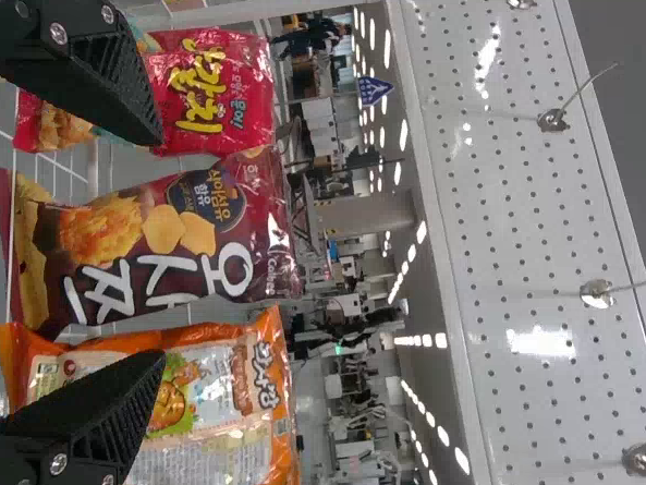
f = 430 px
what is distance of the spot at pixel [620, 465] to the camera 361 millimetres
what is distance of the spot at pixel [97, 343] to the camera 333 millimetres
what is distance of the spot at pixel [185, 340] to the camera 367 millimetres
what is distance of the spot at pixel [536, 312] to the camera 392 millimetres
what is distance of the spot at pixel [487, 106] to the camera 436 millimetres
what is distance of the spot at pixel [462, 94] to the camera 440 millimetres
